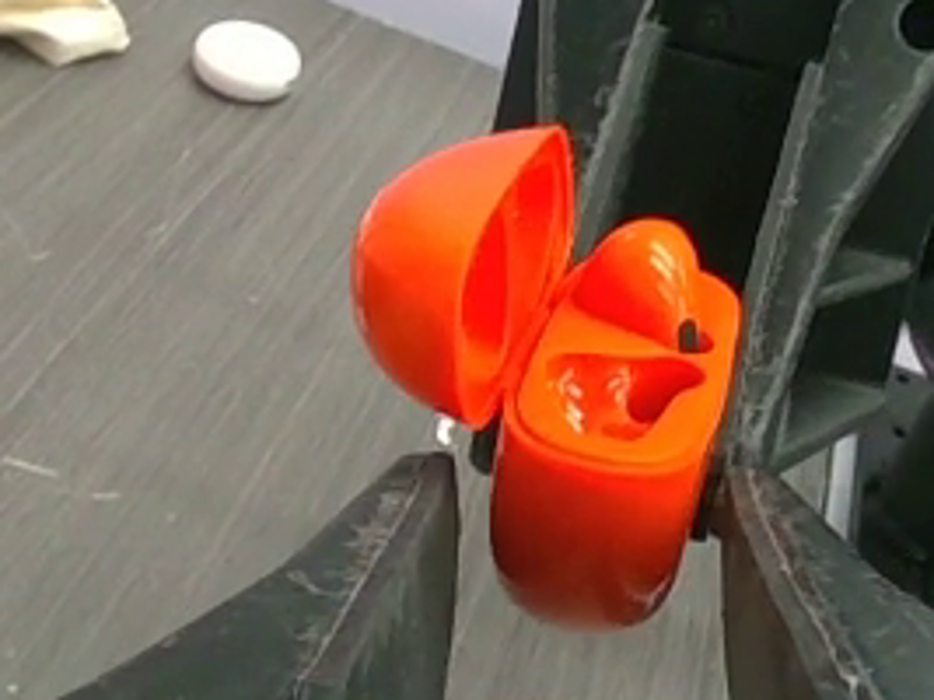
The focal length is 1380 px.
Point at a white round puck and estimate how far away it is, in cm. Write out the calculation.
Pixel: (239, 61)
Opposite edges: (194, 61), (299, 61)
Span in the image = 299 − 194 = 105 px
True span ≈ 4.8 cm
Depth = focal length × true span ÷ span in the image = 1380 × 4.8 ÷ 105 = 63.1 cm
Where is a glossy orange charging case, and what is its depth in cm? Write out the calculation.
Pixel: (596, 362)
Opposite edges: (451, 148), (684, 551)
Span in the image = √((684 − 451)² + (551 − 148)²) = 466 px
True span ≈ 4.7 cm
Depth = focal length × true span ÷ span in the image = 1380 × 4.7 ÷ 466 = 13.9 cm
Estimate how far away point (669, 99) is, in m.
0.221
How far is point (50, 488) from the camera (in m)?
0.439
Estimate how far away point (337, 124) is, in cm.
65.6
